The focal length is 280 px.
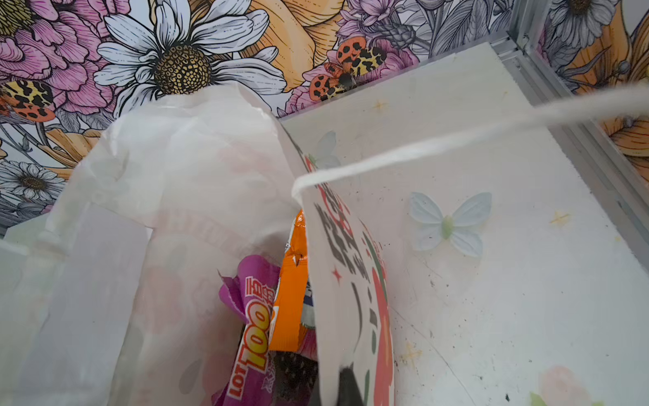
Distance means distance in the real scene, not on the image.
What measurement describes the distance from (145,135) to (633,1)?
517 millimetres

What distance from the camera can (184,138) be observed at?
0.617ft

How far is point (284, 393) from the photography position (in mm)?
223

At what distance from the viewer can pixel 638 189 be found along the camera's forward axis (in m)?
0.341

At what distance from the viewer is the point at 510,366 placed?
0.864ft

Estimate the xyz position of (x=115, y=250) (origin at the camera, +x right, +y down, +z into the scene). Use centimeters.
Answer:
(-14.6, 3.2, 19.9)

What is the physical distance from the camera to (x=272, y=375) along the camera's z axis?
212mm

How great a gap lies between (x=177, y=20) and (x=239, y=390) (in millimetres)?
467

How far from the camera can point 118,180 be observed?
0.641ft

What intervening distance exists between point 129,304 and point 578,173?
0.484 meters

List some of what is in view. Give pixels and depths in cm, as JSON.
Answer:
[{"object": "pink packet", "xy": [247, 350], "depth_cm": 20.2}, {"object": "orange packet", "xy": [290, 299], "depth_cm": 22.4}]

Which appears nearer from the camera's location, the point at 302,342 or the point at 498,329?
the point at 302,342

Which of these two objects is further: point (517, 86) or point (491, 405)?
point (517, 86)

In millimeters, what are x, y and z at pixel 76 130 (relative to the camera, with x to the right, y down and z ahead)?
(-458, -125, 547)

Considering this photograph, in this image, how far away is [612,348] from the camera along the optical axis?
0.804ft

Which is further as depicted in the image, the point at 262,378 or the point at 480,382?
the point at 480,382

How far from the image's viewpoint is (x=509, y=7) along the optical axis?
1.580ft

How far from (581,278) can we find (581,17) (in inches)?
13.64
